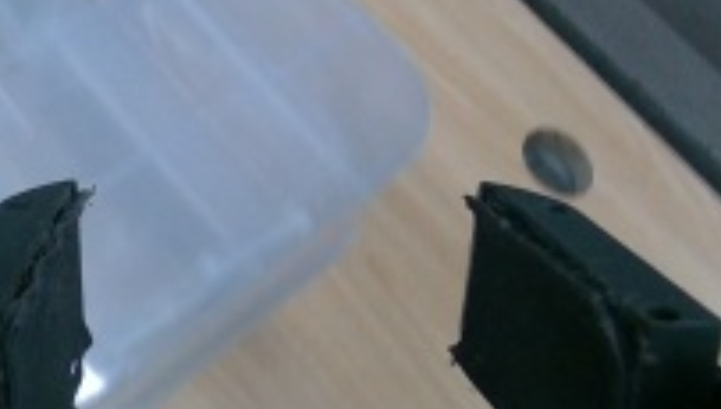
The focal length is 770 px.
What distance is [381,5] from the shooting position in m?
0.52

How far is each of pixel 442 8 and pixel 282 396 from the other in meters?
0.29

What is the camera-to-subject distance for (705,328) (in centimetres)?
7.3

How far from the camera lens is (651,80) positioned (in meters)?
1.58

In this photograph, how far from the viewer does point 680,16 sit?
1.70 meters

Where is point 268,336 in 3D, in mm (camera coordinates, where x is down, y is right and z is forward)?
(65, -47, 382)

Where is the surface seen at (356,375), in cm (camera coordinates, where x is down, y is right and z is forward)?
(8.5, -0.4, 39.3)

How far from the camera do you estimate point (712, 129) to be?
157.3 centimetres

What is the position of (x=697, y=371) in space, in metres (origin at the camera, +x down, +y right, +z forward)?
(0.015, 0.029, 0.074)

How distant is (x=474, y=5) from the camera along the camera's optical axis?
1.811 feet

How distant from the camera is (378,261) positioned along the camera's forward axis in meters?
0.43

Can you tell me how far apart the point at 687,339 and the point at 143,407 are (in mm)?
304

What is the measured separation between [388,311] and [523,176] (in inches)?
5.46

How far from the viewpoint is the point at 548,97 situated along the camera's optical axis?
0.54 metres

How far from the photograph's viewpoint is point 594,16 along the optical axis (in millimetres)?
1596
